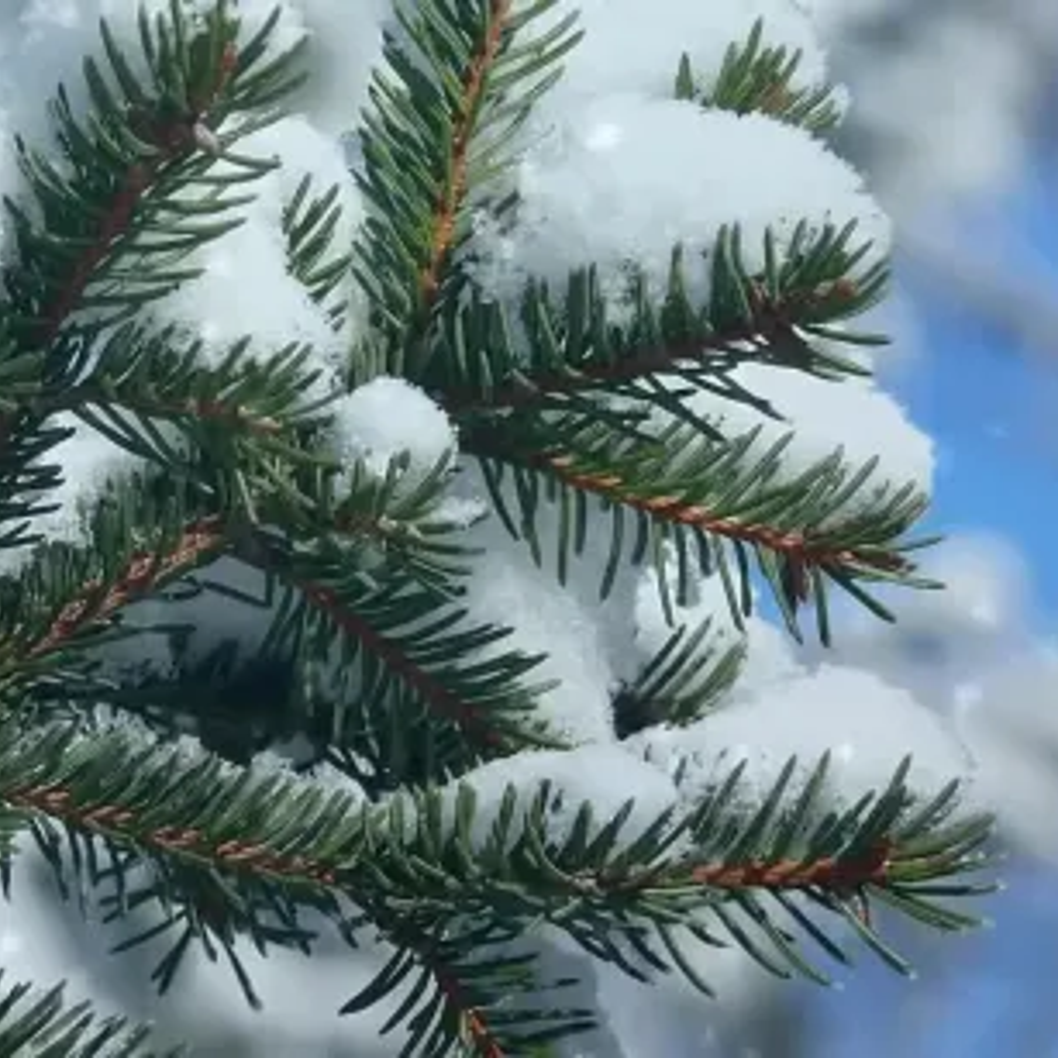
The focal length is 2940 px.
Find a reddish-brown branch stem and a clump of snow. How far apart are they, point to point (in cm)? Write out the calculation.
Reddish-brown branch stem: at (49, 325), depth ≈ 53.8 cm
Clump of snow: at (663, 198), depth ≈ 54.8 cm
Offset in the image plane ≈ 11.7 cm
Depth offset = 54.8 - 53.8 = 1.0 cm
Total distance = √(offset in the image plane² + depth offset²) = √(11.7² + 1.0²) = 11.7 cm
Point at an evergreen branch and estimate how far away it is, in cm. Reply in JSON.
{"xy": [418, 846], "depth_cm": 52.5}
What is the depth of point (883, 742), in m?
0.53
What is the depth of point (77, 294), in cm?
53.7
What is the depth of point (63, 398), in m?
0.54
